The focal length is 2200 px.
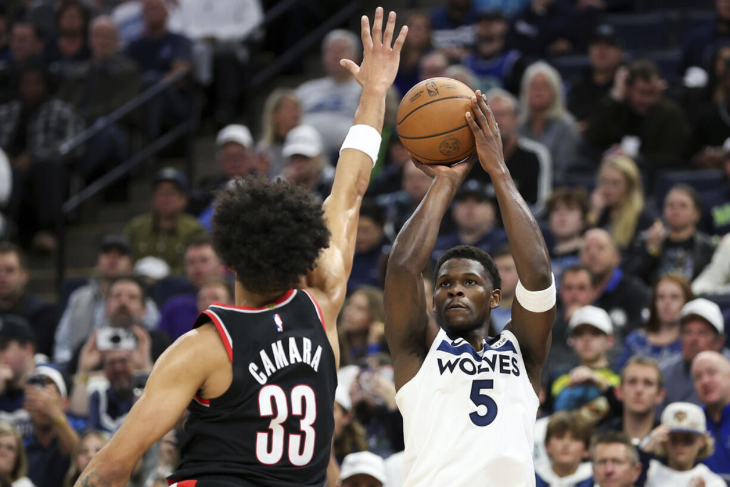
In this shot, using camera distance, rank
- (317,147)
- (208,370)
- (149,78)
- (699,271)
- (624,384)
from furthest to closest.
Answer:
(149,78) → (317,147) → (699,271) → (624,384) → (208,370)

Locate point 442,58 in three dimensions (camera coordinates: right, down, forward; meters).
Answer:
(0.77, -1.84, 21.84)

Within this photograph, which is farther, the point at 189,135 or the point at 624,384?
the point at 189,135

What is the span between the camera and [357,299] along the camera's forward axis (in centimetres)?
1683

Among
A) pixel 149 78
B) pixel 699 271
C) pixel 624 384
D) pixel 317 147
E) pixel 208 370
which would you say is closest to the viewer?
pixel 208 370

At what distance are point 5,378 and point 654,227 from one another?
5.28m

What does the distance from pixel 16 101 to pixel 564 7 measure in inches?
249

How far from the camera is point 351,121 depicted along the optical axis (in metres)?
22.9

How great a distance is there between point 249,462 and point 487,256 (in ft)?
6.93

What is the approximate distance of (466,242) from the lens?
18.4 m

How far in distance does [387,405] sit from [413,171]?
15.0ft

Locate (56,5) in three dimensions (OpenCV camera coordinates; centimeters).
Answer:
(-400, -309, 2850)

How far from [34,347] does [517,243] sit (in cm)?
999

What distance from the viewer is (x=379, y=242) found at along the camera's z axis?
760 inches

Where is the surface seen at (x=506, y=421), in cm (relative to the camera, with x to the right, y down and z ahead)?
(53, 66, 818)

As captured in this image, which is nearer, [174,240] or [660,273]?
[660,273]

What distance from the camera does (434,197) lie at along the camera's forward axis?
28.5 ft

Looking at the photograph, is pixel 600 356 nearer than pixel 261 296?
No

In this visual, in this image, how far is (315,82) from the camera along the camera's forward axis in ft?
80.6

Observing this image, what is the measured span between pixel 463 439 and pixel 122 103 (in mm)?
17082

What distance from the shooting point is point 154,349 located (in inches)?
671

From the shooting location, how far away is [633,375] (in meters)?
14.0

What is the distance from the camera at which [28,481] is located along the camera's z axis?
50.2 ft
